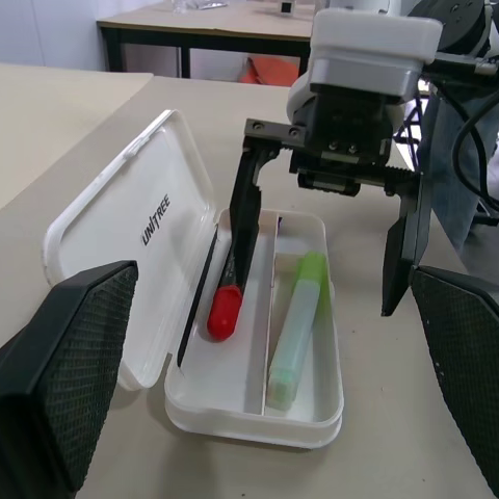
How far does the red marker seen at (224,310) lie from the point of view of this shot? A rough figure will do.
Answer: Approx. 9 inches.
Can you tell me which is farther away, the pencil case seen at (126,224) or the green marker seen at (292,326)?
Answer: The green marker.
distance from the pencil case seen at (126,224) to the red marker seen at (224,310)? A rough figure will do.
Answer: Approx. 3 inches.
